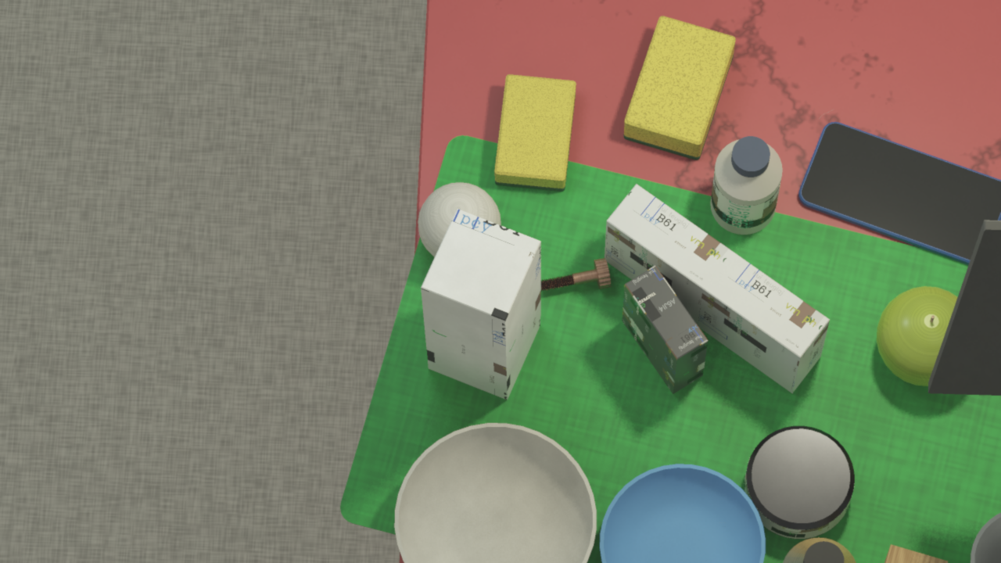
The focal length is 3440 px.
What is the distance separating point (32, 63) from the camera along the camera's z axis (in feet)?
12.71

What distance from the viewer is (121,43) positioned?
388.2 cm

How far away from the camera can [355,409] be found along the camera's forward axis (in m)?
3.73

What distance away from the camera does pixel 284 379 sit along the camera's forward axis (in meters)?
3.74

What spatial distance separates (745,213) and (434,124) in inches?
10.79

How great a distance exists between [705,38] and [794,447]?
14.01 inches

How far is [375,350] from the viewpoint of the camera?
3754 millimetres

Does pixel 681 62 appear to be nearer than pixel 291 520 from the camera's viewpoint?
Yes

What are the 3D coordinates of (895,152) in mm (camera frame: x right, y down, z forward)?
(322, -105, 2806)

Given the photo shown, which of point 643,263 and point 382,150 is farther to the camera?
point 382,150

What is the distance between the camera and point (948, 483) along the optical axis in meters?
2.72

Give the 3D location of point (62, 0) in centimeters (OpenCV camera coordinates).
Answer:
(-49.8, -31.9, 390.1)

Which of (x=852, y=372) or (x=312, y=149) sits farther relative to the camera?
(x=312, y=149)

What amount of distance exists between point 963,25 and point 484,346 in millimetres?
521

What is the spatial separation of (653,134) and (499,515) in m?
0.34

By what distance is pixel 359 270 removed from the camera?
12.420ft

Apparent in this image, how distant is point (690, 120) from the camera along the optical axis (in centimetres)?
278.8
